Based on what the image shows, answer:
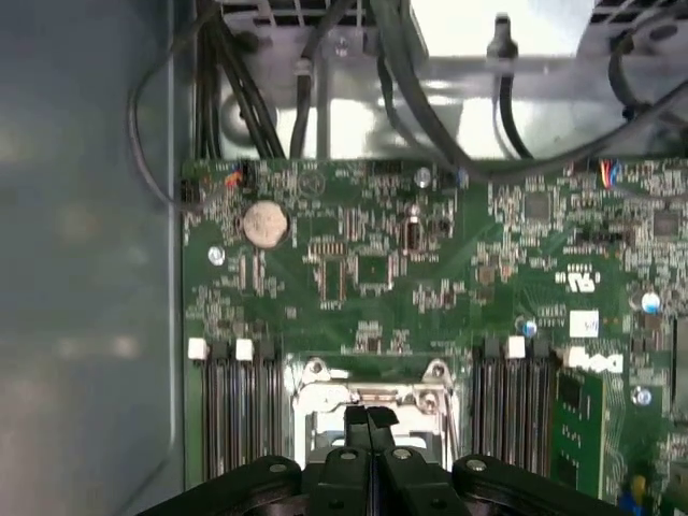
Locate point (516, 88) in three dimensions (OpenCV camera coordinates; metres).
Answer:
(0.084, -0.084, 0.204)

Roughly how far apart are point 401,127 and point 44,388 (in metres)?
0.174

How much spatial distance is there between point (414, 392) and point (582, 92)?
0.163 metres

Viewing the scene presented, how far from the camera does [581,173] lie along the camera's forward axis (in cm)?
19.1

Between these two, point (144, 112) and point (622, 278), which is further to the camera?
point (622, 278)

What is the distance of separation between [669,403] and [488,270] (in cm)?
10.3

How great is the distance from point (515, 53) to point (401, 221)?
0.302 ft

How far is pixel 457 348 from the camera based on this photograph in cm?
19.4

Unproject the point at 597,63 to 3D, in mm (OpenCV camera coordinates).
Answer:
(123, -96, 203)

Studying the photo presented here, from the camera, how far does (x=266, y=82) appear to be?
0.210 m

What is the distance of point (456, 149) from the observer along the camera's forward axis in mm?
153

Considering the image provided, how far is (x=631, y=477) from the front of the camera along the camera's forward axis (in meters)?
0.193

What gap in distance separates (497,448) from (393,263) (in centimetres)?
9.7

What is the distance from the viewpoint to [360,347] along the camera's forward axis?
19.6 cm

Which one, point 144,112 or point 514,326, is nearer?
point 144,112

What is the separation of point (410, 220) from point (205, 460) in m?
0.145

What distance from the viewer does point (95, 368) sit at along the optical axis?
5.37 inches

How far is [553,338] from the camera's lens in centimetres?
19.2

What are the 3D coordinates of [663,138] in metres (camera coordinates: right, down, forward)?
(0.152, -0.059, 0.199)

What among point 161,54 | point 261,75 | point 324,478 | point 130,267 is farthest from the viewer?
point 261,75

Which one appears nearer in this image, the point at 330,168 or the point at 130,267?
the point at 130,267

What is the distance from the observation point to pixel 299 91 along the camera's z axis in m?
0.209

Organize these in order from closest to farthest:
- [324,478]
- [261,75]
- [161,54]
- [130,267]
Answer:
[324,478]
[130,267]
[161,54]
[261,75]
